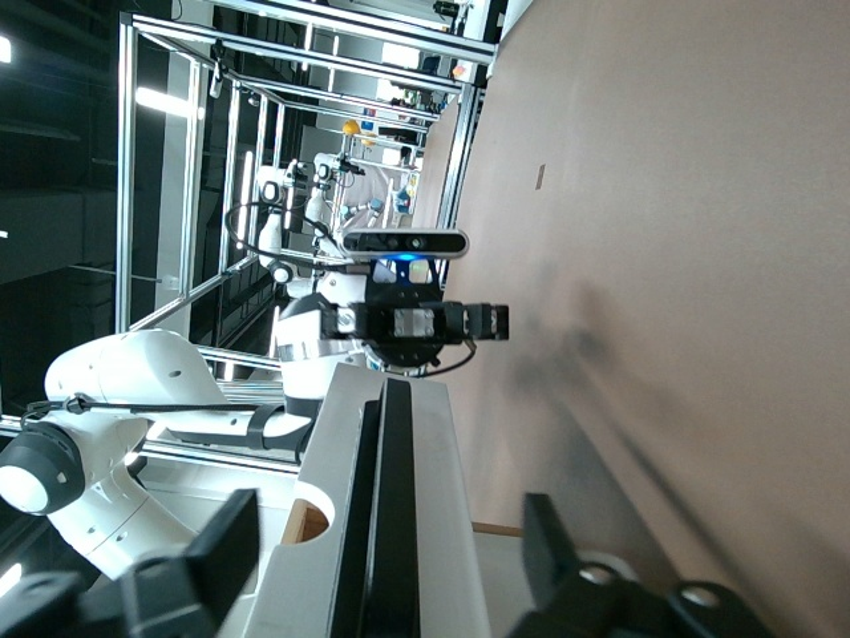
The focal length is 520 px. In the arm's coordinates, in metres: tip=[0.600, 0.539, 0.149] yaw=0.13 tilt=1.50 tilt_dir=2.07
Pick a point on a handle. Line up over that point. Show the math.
Handle: at (391, 519)
Spot straight below the gripper: (819, 561)
Offset right in the image ≈ -0.028 m
Offset up in the image ≈ 0.020 m
Image right, in the arm's axes = (cos(yaw), sin(yaw)) = (cos(0.13), sin(0.13)) = (0.992, 0.130)
Image up, in the arm's axes = (-sin(yaw), cos(yaw)) = (-0.130, 0.992)
Move = offset right × image right + offset up × image up = -0.028 × (0.992, 0.130) + 0.020 × (-0.130, 0.992) = (-0.030, 0.016) m
New position = tip + move = (0.600, 0.539) + (-0.030, 0.016) = (0.570, 0.555) m
Distance to move = √((-0.030)² + 0.016²) = 0.034 m
Lined up before moving (within 0.02 m)? 0.034 ≥ 0.02, so no
